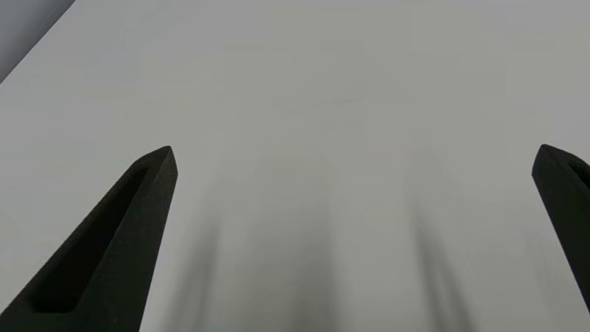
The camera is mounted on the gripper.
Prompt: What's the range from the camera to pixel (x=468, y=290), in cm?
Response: 19.7 cm.

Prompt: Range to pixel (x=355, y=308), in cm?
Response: 19.7 cm.

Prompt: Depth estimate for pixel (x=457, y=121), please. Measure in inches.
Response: 11.3 in.

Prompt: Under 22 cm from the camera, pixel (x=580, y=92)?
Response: No.

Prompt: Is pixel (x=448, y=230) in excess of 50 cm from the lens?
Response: No.

